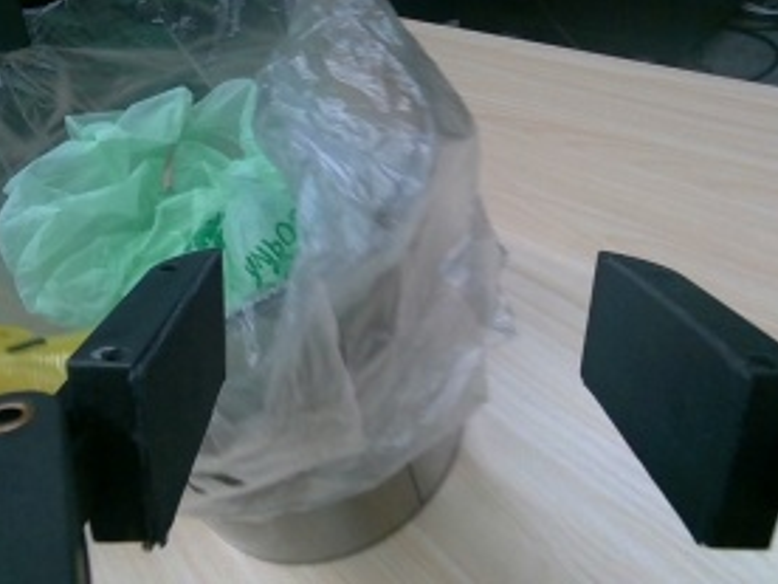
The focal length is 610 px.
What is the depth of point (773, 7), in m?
1.74
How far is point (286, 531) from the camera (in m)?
0.24
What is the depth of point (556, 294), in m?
0.33
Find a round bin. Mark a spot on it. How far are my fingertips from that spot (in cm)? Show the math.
Where the fingertips would meet: pixel (393, 292), depth ≈ 11.2 cm
Round bin: pixel (342, 531), depth ≈ 24.6 cm
Ahead = object depth - fingertip depth = 24.6 - 11.2 = 13.4 cm
Right of the fingertips ≈ -1.0 cm
Down from the fingertips ≈ 10.6 cm
Total distance = sqrt(ahead^2 + right^2 + down^2) = sqrt(13.4^2 + (-1.0)^2 + 10.6^2) = 17.1 cm
